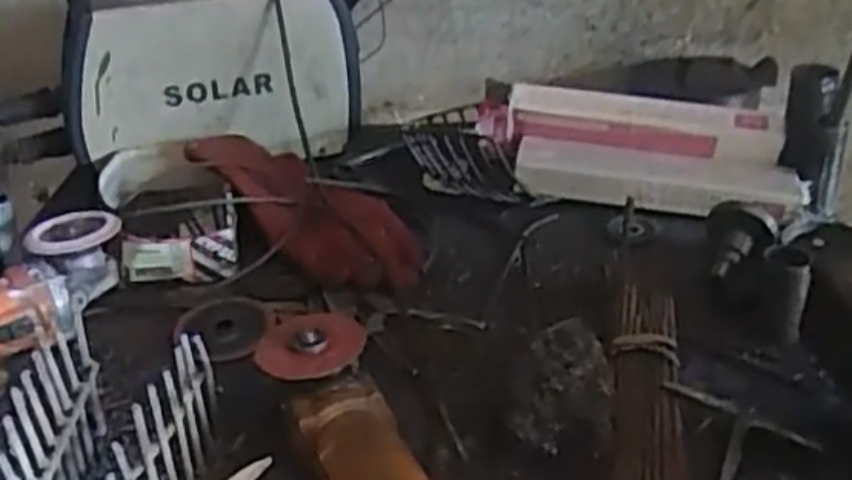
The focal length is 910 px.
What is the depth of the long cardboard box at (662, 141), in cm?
102.4
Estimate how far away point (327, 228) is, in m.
0.951
